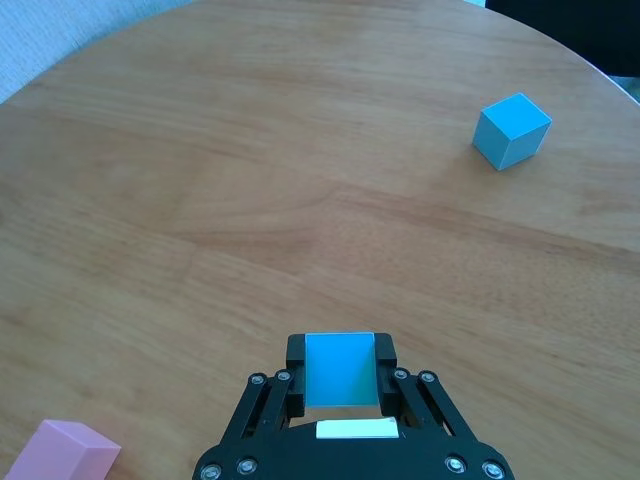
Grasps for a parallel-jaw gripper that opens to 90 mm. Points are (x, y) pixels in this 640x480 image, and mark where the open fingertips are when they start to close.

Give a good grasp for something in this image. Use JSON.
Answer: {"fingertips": [[445, 133], [568, 145]]}

